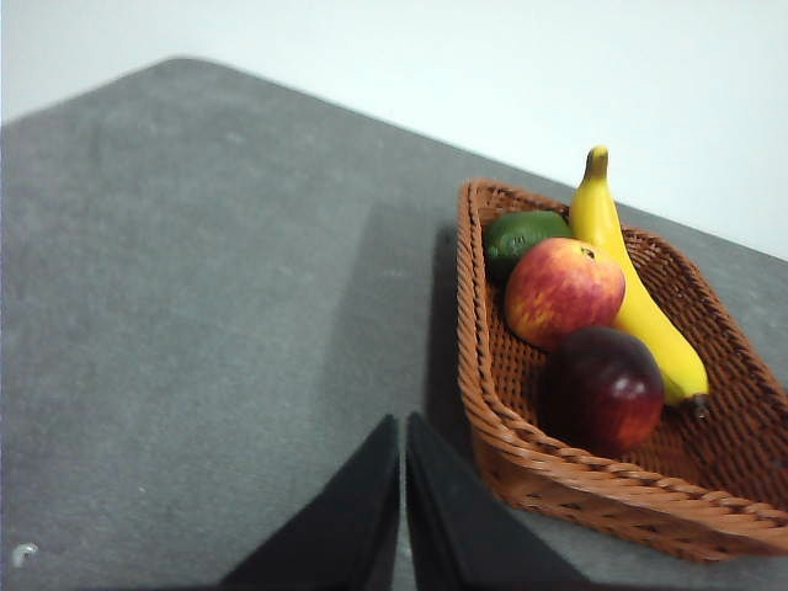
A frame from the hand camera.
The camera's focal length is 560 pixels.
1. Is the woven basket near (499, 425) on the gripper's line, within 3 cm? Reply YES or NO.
NO
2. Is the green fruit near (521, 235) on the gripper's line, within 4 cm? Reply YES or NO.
NO
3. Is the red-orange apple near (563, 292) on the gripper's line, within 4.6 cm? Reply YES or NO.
NO
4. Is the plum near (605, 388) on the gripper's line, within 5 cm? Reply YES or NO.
NO
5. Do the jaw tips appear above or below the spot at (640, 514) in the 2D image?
above
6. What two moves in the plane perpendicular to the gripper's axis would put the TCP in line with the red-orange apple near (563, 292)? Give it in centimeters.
right by 9.4 cm; down by 4.3 cm
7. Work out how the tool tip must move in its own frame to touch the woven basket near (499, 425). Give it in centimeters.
right by 3.7 cm; down by 5.4 cm; forward by 8.3 cm
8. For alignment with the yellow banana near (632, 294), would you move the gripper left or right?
right
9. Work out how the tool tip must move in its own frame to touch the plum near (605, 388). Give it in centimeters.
right by 9.7 cm; down by 6.7 cm; forward by 13.5 cm
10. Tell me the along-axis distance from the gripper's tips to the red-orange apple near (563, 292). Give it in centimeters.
20.7 cm
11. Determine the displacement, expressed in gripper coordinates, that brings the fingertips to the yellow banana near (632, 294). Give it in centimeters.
right by 15.5 cm; down by 6.2 cm; forward by 25.4 cm
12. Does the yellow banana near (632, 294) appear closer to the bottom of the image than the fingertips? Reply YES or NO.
NO
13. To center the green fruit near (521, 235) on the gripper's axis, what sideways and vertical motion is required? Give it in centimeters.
right by 8.2 cm; down by 2.6 cm
